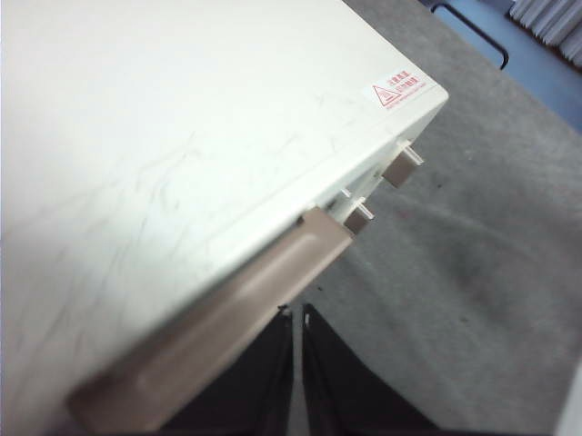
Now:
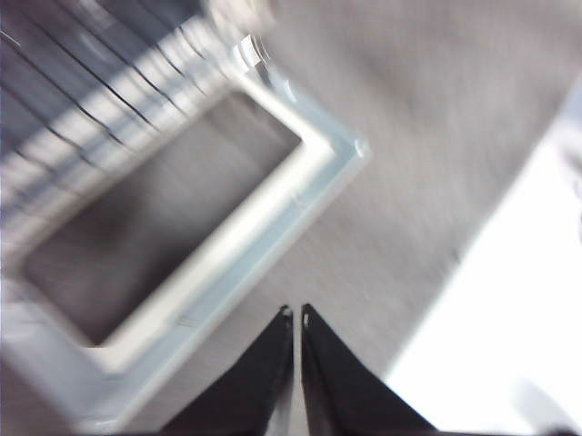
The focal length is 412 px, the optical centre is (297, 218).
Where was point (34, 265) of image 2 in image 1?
out of view
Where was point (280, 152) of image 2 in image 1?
hidden
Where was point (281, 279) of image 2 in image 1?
out of view
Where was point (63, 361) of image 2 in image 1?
out of view
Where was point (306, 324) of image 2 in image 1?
on the gripper
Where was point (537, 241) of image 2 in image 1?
out of view
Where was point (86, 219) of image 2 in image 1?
out of view
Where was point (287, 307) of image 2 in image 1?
on the gripper
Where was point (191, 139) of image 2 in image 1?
hidden
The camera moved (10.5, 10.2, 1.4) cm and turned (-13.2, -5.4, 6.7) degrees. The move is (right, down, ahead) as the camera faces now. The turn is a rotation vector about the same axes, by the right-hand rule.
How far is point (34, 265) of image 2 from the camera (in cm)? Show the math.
Same point in image 1: out of view, so can't triangulate
Depth ≈ 30.2 cm
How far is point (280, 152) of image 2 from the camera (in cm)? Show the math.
Same point in image 1: hidden, so can't triangulate
Depth ≈ 37.0 cm
